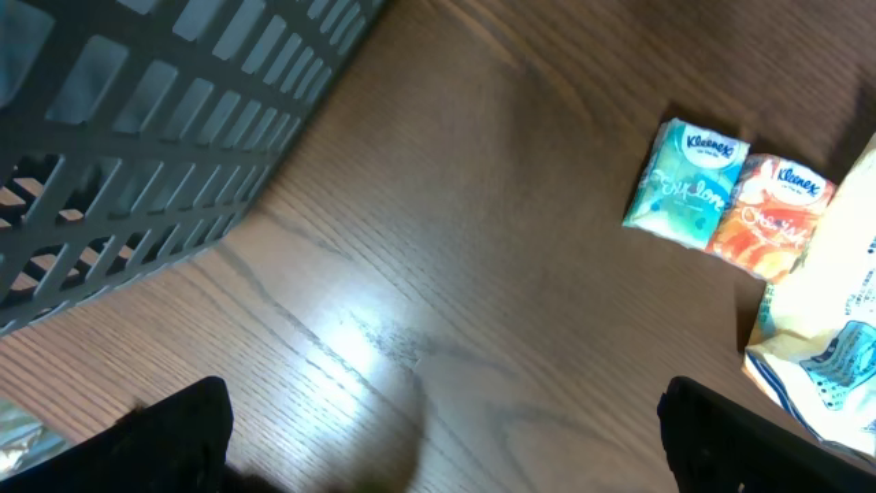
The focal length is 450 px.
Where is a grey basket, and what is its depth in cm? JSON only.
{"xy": [162, 91], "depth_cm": 15.2}
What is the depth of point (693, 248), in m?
0.32
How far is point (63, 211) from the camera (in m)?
0.15
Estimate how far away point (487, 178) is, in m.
0.32
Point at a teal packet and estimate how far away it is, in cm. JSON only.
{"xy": [698, 158], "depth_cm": 28.1}
